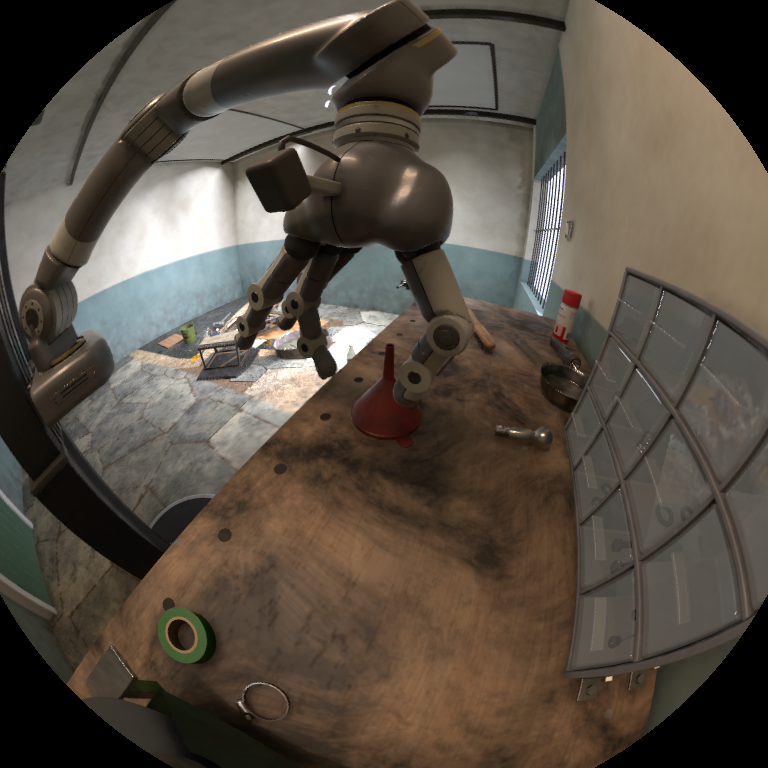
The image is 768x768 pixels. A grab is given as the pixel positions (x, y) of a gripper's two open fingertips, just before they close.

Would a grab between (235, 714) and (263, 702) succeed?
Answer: Yes

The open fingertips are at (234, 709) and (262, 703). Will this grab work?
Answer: Yes

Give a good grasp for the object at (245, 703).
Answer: [[234, 711], [262, 702]]

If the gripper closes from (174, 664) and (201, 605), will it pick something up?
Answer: Yes

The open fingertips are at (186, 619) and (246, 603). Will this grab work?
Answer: No

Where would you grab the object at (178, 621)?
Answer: [[190, 601], [190, 672]]

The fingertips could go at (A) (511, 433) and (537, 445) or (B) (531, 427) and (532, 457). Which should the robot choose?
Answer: B

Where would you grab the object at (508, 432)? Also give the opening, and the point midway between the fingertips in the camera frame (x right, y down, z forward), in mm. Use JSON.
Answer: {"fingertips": [[509, 424], [528, 455]], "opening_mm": 71, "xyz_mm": [213, 87, 374]}

